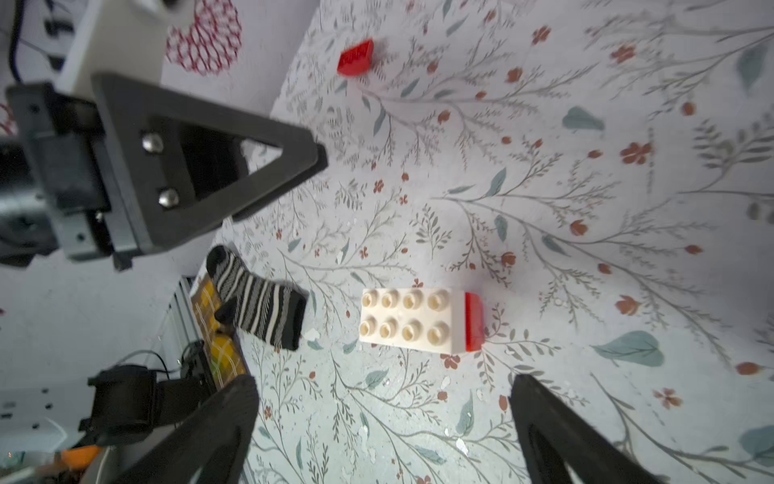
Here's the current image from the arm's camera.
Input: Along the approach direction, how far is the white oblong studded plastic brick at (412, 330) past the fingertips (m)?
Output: The white oblong studded plastic brick at (412, 330) is 0.050 metres ahead.
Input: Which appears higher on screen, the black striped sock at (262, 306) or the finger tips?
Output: The black striped sock at (262, 306) is higher in the picture.
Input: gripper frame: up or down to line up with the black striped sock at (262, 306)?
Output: In the end effector's frame, pointing straight at the black striped sock at (262, 306) requires the gripper to move down.
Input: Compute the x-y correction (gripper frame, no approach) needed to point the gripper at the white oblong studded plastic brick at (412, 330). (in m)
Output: The sideways and vertical offset from the gripper's axis to the white oblong studded plastic brick at (412, 330) is 0.015 metres right and 0.021 metres down.
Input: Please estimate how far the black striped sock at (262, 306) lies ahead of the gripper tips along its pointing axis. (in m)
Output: About 0.260 metres.
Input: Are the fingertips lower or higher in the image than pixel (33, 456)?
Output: The fingertips are higher in the image.
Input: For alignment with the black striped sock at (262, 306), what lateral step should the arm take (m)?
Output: Best guess: 0.188 metres left.
